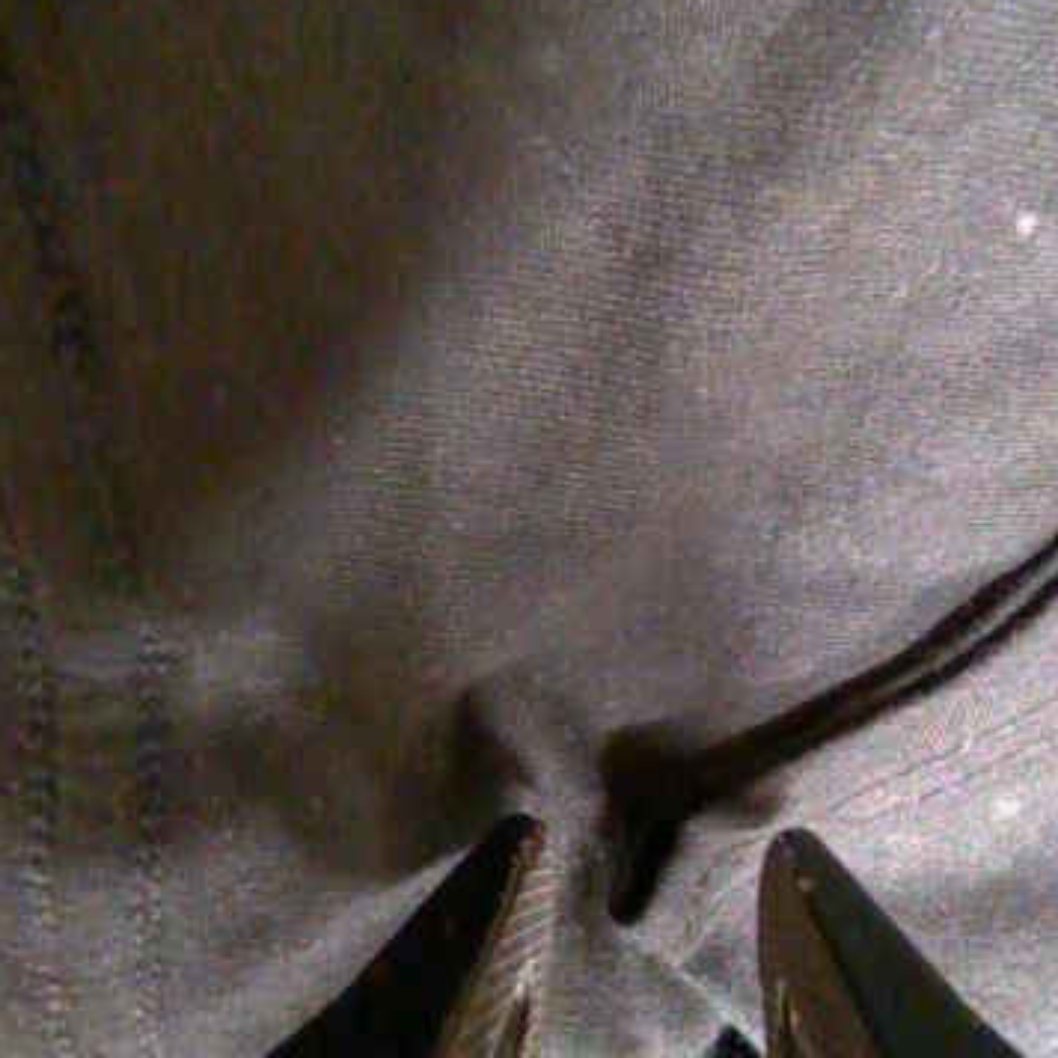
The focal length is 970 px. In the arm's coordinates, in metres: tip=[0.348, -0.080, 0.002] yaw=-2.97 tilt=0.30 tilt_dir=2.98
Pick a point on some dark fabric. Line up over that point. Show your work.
Dark fabric: at (426, 387)
Going straight down, the gripper lands at: (649, 850)
Offset right in the image ≈ -0.016 m
Offset up in the image ≈ 0.049 m
Image right, in the arm's axes = (cos(yaw), sin(yaw)) = (cos(-2.97), sin(-2.97)) = (-0.985, -0.171)
Image up, in the arm's axes = (-sin(yaw), cos(yaw)) = (0.171, -0.985)
Move = offset right · image right + offset up · image up = -0.016 · (-0.985, -0.171) + 0.049 · (0.171, -0.985) = (0.024, -0.046) m
Target = tip + move = (0.348, -0.080) + (0.024, -0.046) = (0.372, -0.126) m
Length of the move = √(0.024² + (-0.046)²) = 0.052 m
Already lined up (within 0.02 m)? 0.052 ≥ 0.02, so no
